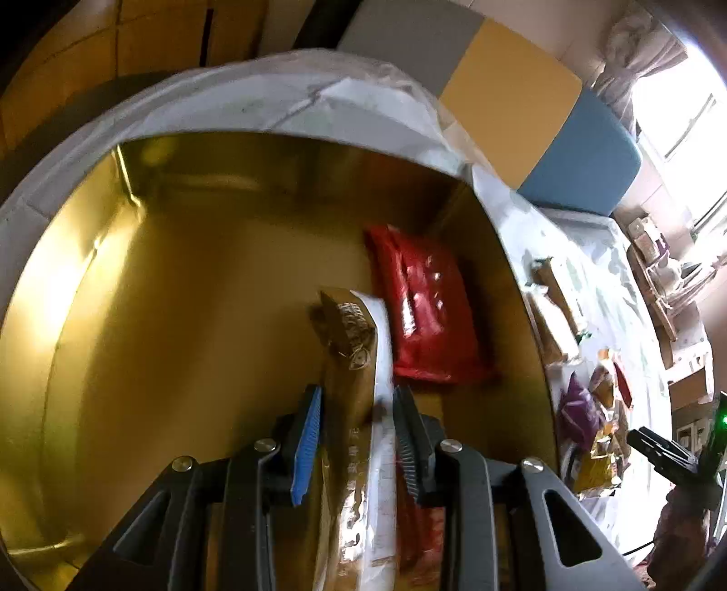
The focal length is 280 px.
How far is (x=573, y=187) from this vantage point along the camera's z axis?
0.666m

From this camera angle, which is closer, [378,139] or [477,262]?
[477,262]

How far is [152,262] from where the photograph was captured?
0.453ft

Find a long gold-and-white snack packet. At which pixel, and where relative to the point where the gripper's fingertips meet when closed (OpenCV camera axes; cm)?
(359,364), offset (0.1, -1.5, -1.5)

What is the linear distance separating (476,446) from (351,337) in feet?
0.338

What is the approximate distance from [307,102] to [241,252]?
0.891ft

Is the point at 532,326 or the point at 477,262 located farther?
the point at 477,262

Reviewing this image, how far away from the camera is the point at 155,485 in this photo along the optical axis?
5.1cm

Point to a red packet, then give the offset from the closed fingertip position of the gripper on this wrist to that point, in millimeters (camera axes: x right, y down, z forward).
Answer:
[427,309], offset (40, -39, 24)

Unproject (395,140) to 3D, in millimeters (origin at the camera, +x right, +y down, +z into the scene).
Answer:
(45, -212, 286)

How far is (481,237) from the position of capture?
17.1 centimetres

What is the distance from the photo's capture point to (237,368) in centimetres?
13.1

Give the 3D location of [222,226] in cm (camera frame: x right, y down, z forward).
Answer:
(-9.0, -6.0, 16.4)

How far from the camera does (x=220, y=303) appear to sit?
142 millimetres

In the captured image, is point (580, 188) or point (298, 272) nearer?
point (298, 272)

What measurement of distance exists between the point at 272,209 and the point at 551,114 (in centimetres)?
92.9

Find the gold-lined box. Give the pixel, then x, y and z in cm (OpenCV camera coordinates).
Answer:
[182, 282], at (-10.2, -2.0, 14.0)

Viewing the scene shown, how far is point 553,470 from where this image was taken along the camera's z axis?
0.313 feet

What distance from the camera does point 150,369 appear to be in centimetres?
11.4

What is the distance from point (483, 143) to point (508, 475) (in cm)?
92.9
